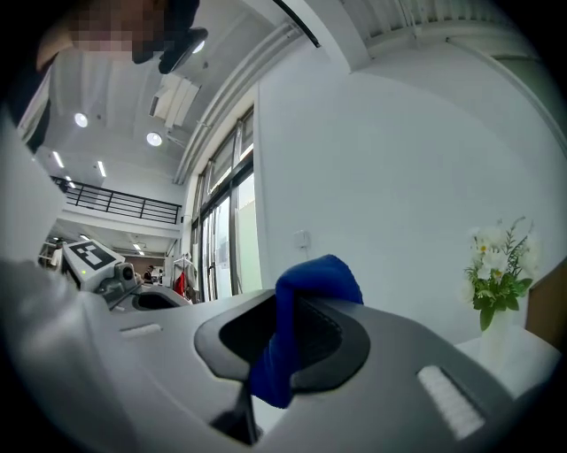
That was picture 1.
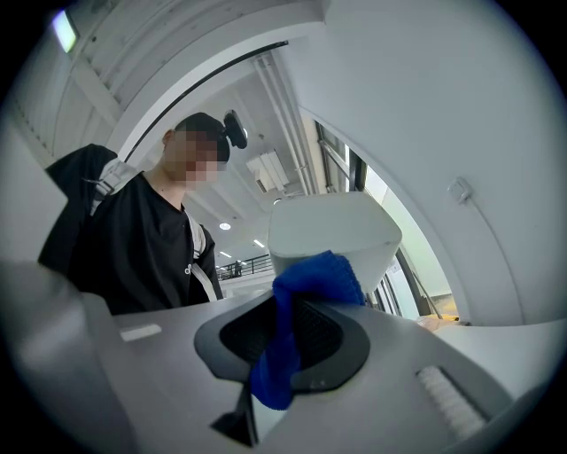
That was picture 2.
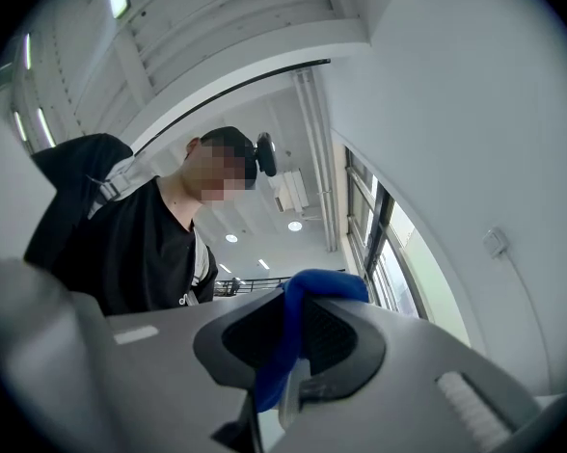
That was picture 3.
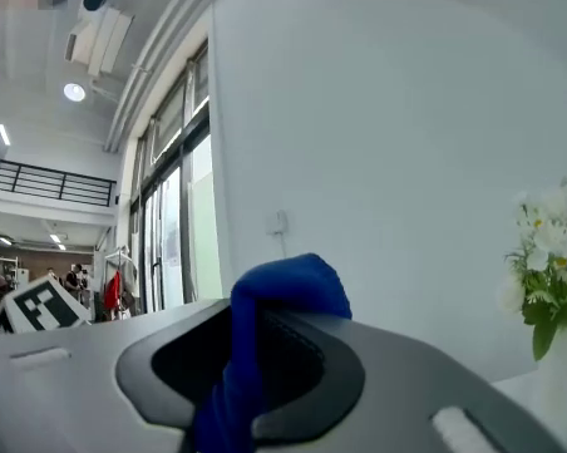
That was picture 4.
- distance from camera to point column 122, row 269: 7.5 feet.
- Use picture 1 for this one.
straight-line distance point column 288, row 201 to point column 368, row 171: 1.6 feet.
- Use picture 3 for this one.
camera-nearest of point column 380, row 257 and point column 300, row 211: Point column 380, row 257.
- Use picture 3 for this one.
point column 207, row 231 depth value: 18.0 feet.
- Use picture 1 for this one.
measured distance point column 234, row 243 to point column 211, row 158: 11.7 feet.
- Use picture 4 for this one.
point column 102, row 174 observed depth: 12.2 feet.
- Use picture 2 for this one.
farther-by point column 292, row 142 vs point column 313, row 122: 1.9 feet.
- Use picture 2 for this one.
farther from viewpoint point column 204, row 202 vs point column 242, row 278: Point column 242, row 278.
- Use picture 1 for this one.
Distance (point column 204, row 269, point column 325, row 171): 9.7 feet.
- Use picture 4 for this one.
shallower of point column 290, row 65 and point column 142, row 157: Point column 290, row 65.
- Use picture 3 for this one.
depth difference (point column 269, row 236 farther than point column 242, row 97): 11.3 feet.
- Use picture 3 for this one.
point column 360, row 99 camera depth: 3.3 feet.
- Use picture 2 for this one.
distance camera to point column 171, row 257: 0.7 feet.
